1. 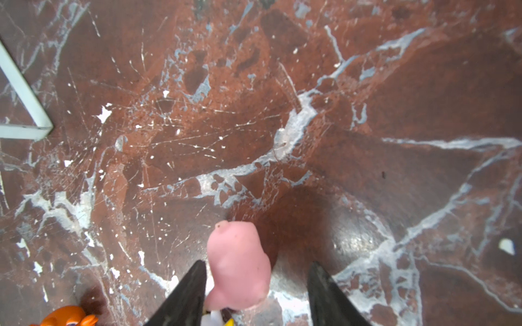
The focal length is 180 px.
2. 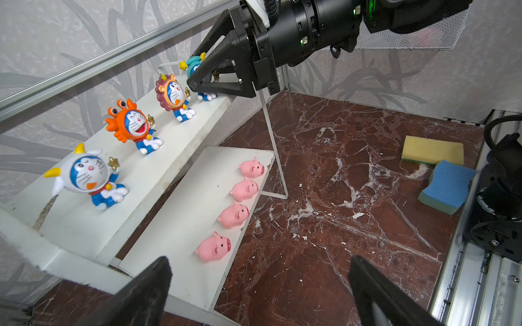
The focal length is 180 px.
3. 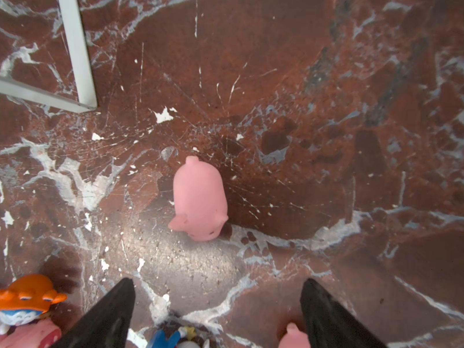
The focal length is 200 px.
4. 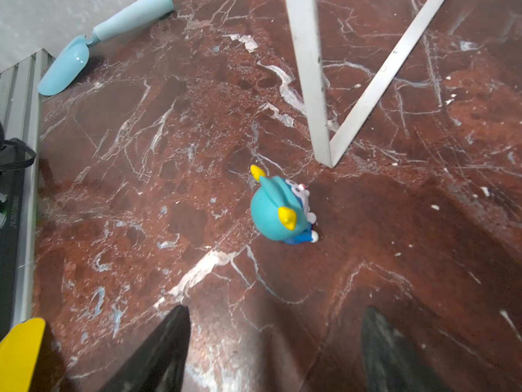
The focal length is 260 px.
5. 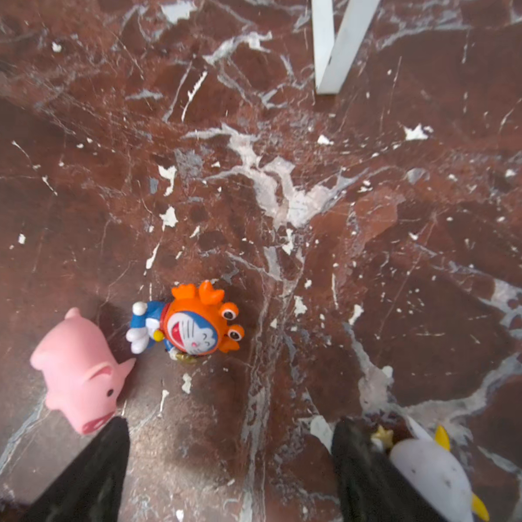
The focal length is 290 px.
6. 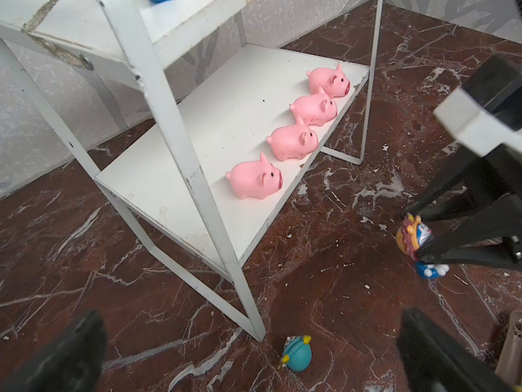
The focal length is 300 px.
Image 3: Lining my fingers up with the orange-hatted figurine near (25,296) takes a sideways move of five inches left.
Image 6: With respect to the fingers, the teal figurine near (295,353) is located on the right.
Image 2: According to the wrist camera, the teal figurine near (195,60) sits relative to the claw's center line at four inches up.
